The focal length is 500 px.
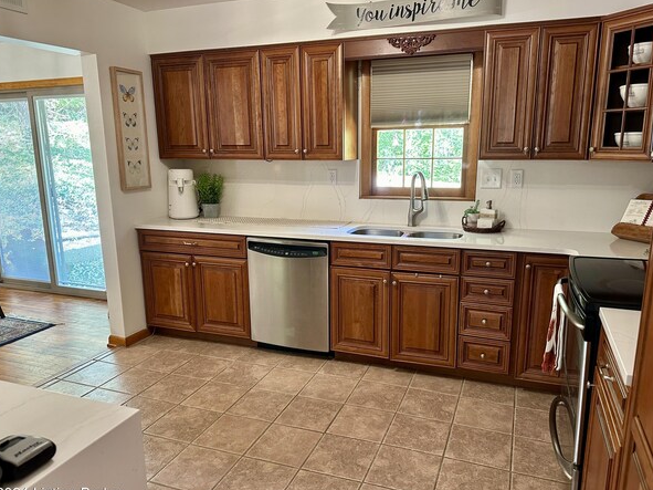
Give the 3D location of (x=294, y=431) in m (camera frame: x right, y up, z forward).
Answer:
(-0.17, -1.00, 2.64)

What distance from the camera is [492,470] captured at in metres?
2.30

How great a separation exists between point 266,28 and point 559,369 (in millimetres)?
2968

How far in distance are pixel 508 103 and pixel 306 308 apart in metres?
1.88

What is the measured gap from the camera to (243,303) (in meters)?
3.70

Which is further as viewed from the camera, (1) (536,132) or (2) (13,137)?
(2) (13,137)

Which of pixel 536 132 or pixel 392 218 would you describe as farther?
pixel 392 218

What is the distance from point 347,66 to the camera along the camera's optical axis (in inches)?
138

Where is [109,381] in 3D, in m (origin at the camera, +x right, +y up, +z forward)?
(-1.42, -0.89, 3.27)

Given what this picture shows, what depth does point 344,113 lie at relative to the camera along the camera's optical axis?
3471 millimetres

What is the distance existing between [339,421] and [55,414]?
6.07 feet

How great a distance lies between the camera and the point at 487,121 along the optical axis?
3121mm

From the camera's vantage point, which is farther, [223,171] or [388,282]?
[223,171]

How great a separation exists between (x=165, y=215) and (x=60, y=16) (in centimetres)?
160

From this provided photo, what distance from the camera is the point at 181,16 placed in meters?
3.85

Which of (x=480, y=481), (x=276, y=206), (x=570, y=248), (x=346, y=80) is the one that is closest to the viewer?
(x=480, y=481)

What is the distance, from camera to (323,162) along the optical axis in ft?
12.8

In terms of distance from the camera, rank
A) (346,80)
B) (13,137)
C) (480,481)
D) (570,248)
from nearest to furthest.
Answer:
(480,481) → (570,248) → (346,80) → (13,137)

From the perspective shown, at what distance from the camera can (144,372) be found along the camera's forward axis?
3398 millimetres

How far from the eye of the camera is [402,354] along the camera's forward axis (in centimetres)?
328

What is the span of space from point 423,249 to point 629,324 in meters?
1.56

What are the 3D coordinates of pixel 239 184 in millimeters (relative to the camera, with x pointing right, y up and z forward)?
(-738, 514, 4220)

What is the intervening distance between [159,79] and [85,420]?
344 centimetres
